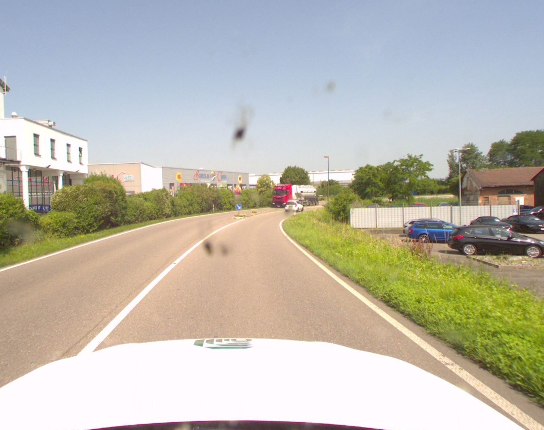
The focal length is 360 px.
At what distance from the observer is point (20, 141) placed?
30.9m

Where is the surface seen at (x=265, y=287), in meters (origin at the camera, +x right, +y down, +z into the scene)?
(-0.17, 1.30, 6.65)

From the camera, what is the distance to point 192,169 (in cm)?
6151

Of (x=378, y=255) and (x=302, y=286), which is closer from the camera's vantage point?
(x=302, y=286)

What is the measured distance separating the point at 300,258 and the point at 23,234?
32.4 ft

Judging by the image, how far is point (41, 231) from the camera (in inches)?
472

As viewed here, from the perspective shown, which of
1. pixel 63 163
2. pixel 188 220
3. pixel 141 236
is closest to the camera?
pixel 141 236

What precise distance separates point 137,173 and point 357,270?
4380 cm

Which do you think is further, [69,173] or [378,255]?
[69,173]

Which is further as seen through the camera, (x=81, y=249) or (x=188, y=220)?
(x=188, y=220)

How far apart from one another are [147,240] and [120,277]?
23.9 feet

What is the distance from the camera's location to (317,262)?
31.5 feet

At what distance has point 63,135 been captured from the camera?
39.0 m

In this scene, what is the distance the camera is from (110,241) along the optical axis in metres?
13.4

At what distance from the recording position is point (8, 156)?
32058 millimetres

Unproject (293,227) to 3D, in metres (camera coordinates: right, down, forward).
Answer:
(1.04, 0.70, 21.00)

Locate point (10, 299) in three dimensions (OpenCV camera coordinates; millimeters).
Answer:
(-4225, 1363, 5241)

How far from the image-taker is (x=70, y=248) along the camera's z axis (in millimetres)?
11277

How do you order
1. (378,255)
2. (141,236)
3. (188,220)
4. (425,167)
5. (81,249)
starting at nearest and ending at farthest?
(378,255)
(81,249)
(141,236)
(188,220)
(425,167)

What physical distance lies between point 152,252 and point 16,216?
4.78 metres

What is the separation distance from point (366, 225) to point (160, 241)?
28393mm

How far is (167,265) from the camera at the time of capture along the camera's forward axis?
338 inches

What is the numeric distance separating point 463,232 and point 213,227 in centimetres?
1396
